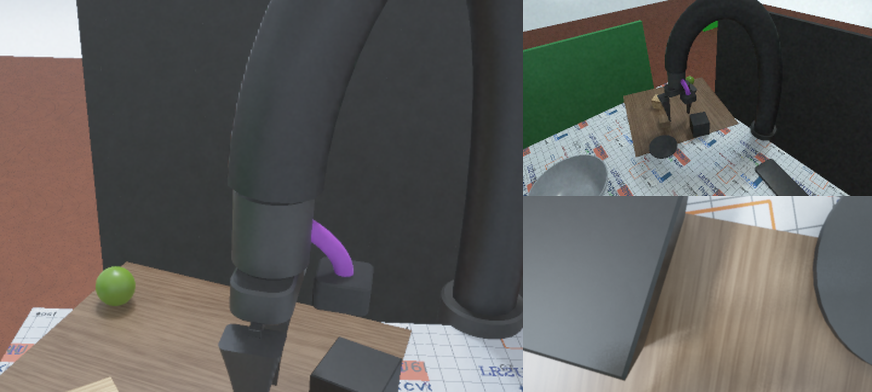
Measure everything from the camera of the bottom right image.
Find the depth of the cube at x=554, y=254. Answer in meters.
It's about 0.080 meters away.
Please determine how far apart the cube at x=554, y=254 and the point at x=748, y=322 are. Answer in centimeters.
approx 8.9 centimeters
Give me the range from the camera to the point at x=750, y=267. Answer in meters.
Around 0.145 meters.
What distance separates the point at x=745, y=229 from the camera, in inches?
It's roughly 5.7 inches from the lens.
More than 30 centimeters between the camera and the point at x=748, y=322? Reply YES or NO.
NO
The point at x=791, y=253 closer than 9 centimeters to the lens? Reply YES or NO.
NO
